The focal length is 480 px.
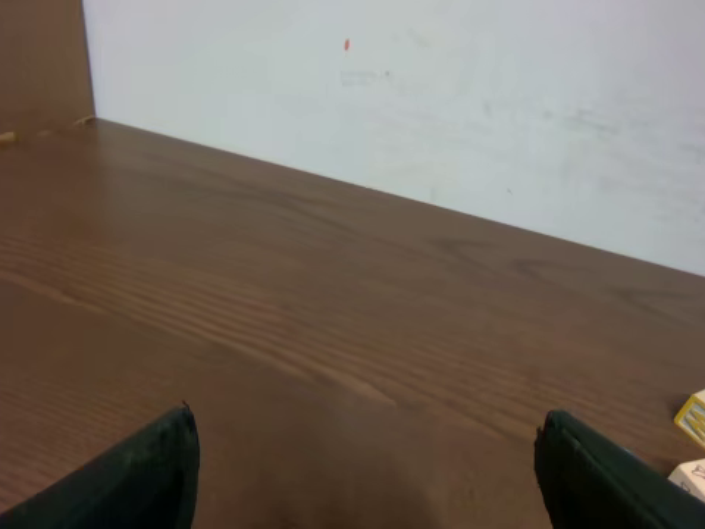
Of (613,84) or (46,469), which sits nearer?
(46,469)

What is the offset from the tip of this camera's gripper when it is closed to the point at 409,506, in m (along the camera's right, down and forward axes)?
(0.029, 0.100, 0.166)

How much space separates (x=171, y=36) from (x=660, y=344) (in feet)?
2.148

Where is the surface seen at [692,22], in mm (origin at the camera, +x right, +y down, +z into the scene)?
(331, -235, 449)

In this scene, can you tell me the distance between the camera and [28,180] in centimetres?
51.1

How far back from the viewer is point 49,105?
61.7cm

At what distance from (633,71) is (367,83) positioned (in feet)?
0.938

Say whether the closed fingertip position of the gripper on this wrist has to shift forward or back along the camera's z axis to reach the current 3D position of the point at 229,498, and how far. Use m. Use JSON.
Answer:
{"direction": "forward", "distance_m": 0.156}

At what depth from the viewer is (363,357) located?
35.6 cm

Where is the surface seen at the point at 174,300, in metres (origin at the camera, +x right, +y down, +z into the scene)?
(-0.141, 0.029, 0.381)

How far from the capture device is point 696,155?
500 millimetres

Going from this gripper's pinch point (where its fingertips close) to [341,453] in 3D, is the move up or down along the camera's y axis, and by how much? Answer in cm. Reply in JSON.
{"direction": "down", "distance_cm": 7.9}

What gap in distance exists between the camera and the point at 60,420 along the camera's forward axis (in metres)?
0.276

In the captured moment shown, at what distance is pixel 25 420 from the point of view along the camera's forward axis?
0.273 meters

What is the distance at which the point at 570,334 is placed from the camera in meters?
0.420

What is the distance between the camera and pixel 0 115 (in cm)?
56.2

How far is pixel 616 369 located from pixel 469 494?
196 millimetres

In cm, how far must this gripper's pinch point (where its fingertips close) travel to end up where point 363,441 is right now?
21.2

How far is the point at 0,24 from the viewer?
21.06 inches

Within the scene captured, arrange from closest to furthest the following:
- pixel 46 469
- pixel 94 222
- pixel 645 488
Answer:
pixel 645 488
pixel 46 469
pixel 94 222

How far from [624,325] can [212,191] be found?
0.458 metres

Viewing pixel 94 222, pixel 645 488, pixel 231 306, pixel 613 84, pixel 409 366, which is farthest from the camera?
pixel 613 84

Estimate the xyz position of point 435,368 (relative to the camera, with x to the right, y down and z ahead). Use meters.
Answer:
(0.063, 0.078, 0.358)

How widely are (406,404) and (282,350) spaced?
0.320 feet

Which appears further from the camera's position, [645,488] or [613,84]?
[613,84]

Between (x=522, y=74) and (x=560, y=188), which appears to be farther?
(x=560, y=188)

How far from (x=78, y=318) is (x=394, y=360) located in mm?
232
